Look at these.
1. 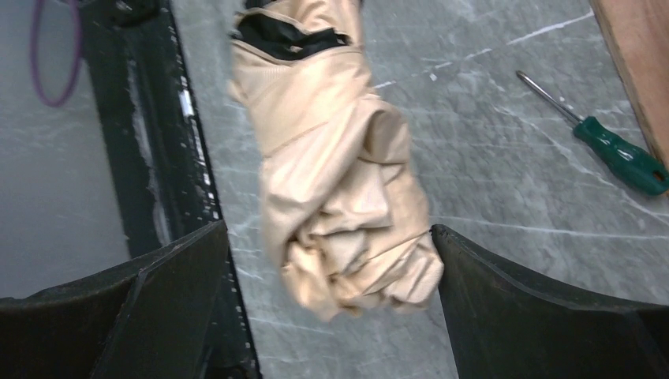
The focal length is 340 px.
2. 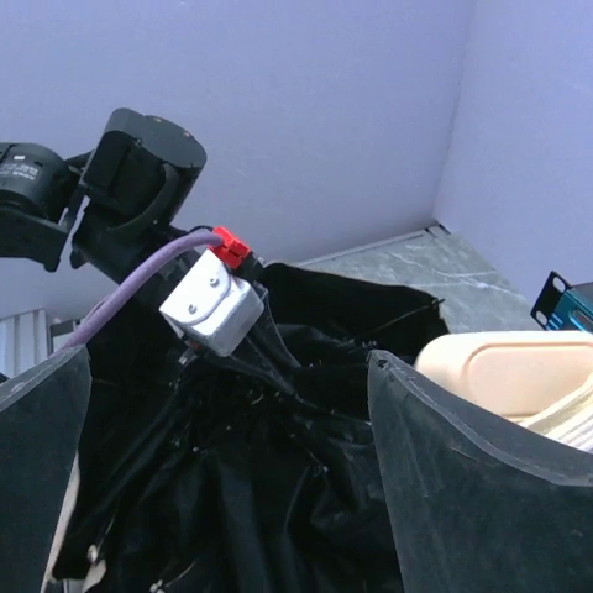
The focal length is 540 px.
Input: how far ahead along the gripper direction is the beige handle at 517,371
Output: 0.6 centimeters ahead.
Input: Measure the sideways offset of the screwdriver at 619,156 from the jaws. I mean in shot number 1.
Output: 24.6 centimeters to the right or so.
